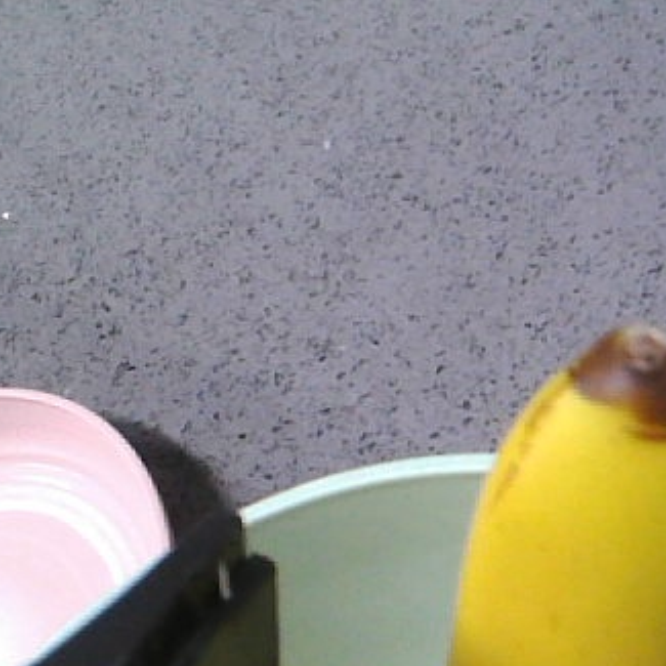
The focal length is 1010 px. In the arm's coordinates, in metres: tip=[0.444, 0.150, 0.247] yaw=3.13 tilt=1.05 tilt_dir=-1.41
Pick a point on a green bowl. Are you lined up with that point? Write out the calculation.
Green bowl: pixel (365, 542)
Where the gripper would land if it went straight down: (511, 579)
Offset right in the picture ≈ -0.042 m
Offset up in the picture ≈ 0.033 m
Picture right, in the arm's axes = (cos(yaw), sin(yaw)) = (cos(3.13), sin(3.13)) = (-1.000, 0.012)
Picture up, in the arm's axes = (-sin(yaw), cos(yaw)) = (-0.012, -1.000)
Move = offset right × picture right + offset up × picture up = -0.042 × (-1.000, 0.012) + 0.033 × (-0.012, -1.000) = (0.042, -0.034) m
New position = tip + move = (0.444, 0.150) + (0.042, -0.034) = (0.486, 0.116) m
Distance to move = √(0.042² + (-0.034)²) = 0.054 m
Lined up (within 0.02 m)? 0.054 ≥ 0.02, so no
